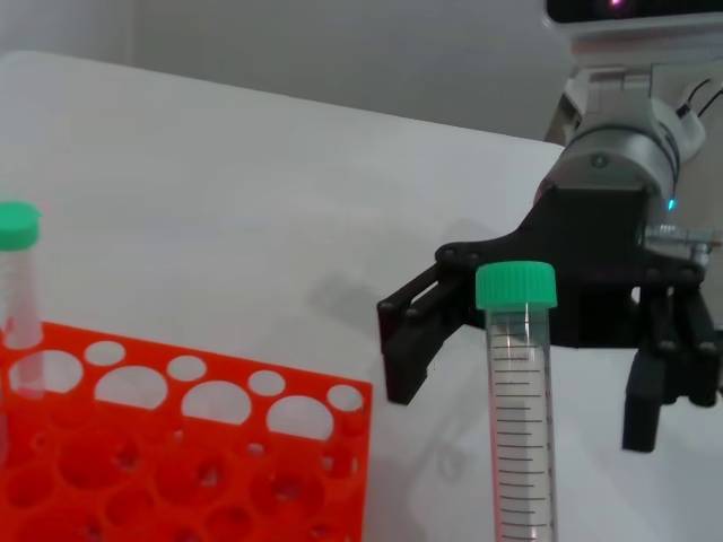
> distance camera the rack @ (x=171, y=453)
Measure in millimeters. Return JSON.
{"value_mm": 303}
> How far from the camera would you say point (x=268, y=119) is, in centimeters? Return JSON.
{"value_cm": 70.1}
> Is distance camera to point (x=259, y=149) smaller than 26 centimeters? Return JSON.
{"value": false}
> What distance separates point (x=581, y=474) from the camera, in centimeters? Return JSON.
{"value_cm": 40.3}
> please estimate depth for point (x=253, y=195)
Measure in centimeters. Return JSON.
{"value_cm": 57.7}
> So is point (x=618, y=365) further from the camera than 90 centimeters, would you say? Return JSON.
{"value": false}
